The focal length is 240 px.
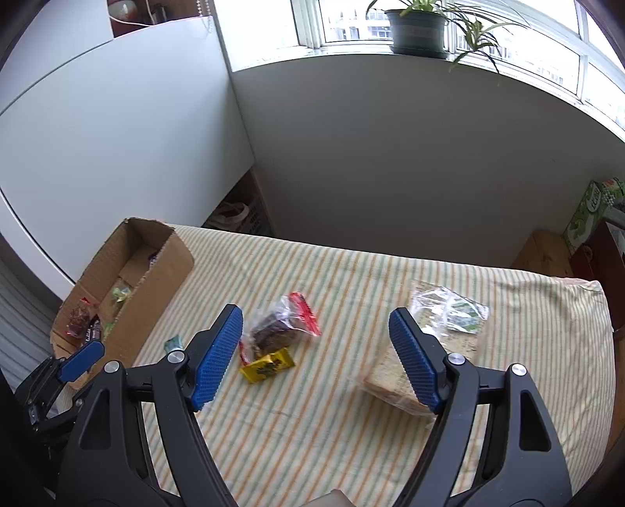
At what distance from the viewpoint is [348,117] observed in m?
0.539

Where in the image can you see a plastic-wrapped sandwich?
(441, 335)

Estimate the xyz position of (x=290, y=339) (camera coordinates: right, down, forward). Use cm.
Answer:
(-2.1, 8.6, 21.1)

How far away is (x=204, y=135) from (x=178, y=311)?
0.456 m

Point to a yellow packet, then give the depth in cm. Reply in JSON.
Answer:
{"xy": [268, 364], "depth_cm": 19.2}

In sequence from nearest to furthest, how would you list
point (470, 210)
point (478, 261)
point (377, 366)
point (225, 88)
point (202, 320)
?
point (377, 366) < point (202, 320) < point (225, 88) < point (470, 210) < point (478, 261)

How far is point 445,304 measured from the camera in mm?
185

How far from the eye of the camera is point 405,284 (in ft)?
0.803

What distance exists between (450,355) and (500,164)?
641mm

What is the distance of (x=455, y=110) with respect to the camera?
423 mm

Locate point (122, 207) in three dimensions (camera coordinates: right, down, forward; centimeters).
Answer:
(-36.7, -7.5, 34.9)

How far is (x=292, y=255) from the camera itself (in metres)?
0.294

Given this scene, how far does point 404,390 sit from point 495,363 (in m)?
0.115

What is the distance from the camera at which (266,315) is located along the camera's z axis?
219 mm

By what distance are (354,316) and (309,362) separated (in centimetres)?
6.3

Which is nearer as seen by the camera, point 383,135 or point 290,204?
point 383,135

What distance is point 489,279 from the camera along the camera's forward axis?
226 millimetres

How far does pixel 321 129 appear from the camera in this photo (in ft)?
1.929

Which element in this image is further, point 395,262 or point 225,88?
point 225,88
